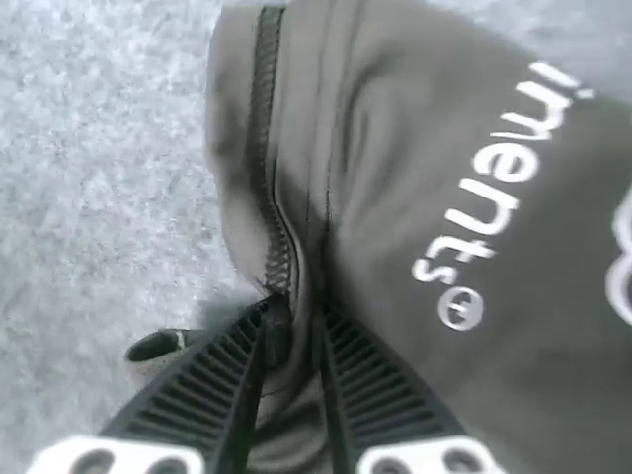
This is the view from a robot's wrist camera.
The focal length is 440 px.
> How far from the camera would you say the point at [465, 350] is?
126 millimeters
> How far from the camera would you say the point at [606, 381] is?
124 millimeters
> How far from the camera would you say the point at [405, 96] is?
120 millimeters
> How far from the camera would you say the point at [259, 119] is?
126 millimeters
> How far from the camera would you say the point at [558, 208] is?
118 millimeters
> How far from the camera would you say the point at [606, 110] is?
118 millimeters
